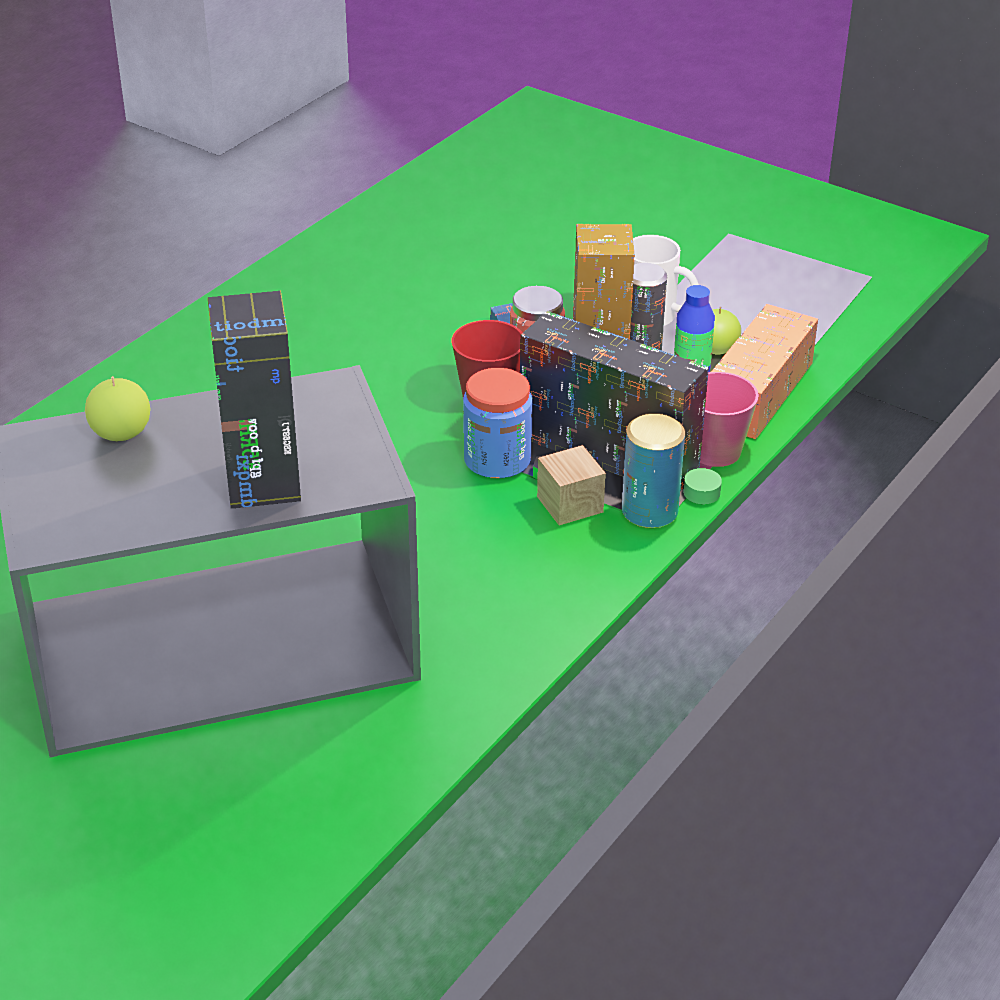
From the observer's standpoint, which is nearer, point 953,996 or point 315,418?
point 315,418

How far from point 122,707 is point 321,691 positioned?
0.671ft

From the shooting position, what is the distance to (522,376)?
2.167m

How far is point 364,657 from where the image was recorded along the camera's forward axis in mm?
1950

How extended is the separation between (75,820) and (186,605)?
30.9 cm

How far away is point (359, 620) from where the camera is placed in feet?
6.545

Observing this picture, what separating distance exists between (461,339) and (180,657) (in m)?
0.587

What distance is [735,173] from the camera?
9.135 ft

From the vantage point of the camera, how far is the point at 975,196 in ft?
10.003

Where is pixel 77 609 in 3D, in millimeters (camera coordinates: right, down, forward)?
(-462, 120, 2006)

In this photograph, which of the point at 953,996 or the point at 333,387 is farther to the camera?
the point at 953,996

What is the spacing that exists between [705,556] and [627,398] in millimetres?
964

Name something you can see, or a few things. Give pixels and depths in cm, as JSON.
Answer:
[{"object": "block", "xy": [571, 485], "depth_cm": 210.0}, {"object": "box", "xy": [606, 390], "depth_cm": 213.9}]

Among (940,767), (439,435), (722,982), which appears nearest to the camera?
(722,982)

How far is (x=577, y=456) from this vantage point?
7.010 ft

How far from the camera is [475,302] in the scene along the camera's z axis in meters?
2.502

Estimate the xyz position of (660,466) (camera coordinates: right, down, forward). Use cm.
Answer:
(18.1, -3.8, 206.5)

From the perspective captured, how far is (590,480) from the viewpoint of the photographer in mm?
2109
